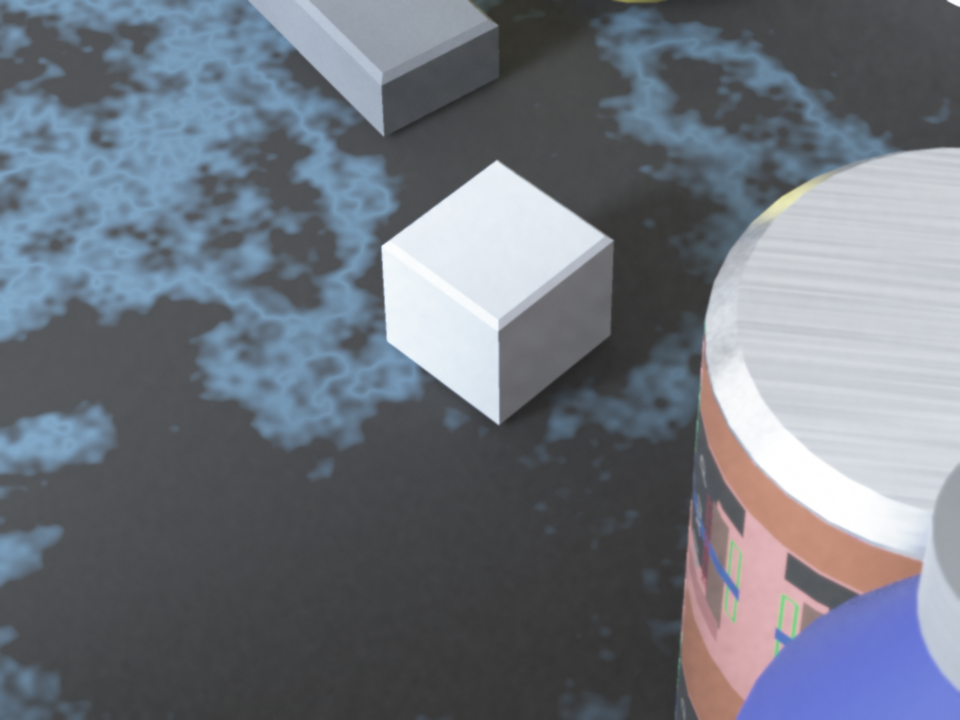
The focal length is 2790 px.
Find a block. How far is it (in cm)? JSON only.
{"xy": [498, 290], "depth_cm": 48.7}
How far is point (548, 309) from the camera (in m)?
0.492
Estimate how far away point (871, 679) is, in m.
0.300
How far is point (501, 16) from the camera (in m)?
0.573
